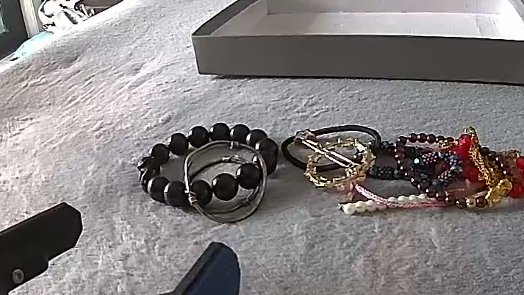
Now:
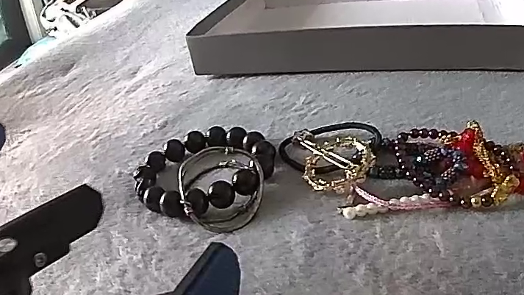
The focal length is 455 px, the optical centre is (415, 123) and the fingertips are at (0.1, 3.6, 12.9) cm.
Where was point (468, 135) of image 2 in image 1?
[464, 141]
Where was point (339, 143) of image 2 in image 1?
[340, 144]
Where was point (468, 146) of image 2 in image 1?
[464, 150]
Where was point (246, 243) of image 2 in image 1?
[249, 233]
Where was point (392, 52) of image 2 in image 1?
[392, 61]
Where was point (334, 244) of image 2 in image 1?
[335, 237]
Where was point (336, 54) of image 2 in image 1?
[337, 59]
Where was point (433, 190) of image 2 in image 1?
[429, 191]
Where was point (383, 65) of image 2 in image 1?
[383, 72]
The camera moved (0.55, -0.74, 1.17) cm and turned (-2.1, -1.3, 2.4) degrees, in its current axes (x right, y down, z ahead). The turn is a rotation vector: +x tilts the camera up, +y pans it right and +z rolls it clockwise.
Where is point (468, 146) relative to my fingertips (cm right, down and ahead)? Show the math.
Same point in image 1: (464, 150)
Lens distortion: small
Without the rotation = (464, 150) rotated by (2.1, 1.3, -2.4) degrees = (475, 131)
Parallax in y = 131 − 146 = -15 px
Pixels from centre = 131 − 123 = 8 px
Depth = (focal length × move down − pixels from centre × move ahead) ÷ parallax = (455 × (-0.74) − 8 × 1.17) ÷ (-15) = (-336.7 − 9.36) ÷ (-15) = -346.06 ÷ (-15) = 23.1 cm
Right of the camera = (x − centre x) × depth ÷ focal length = (468 − 415) × 23.1 ÷ 455 = 2.7 cm
Down from the camera = (y − centre y) × depth ÷ focal length = (146 − 123) × 23.1 ÷ 455 = 1.2 cm
From the fingertips = (right, down, depth) − fingertips = (2.7, 1.2, 23.1) − (0.1, 3.6, 12.9) = (2.6, -2.4, 10.2) cm
Between the fingers? no
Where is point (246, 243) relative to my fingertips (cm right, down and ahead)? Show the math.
Same point in image 1: (249, 233)
Lens distortion: large, but it mostly cancels out here
Without the rotation = (249, 233) rotated by (2.1, 1.3, -2.4) degrees = (266, 221)
Parallax in y = 221 − 243 = -22 px
Pixels from centre = 221 − 123 = 98 px
Depth = (focal length × move down − pixels from centre × move ahead) ÷ parallax = (455 × (-0.74) − 98 × 1.17) ÷ (-22) = (-336.7 − 114.66) ÷ (-22) = -451.36 ÷ (-22) = 20.5 cm
Right of the camera ≈ -8.2 cm
Down from the camera ≈ 5.8 cm
From the fingertips = (right, down, depth) − fingertips = (-8.2, 5.8, 20.5) − (0.1, 3.6, 12.9) = (-8.3, 2.2, 7.6) cm
Between the fingers? no
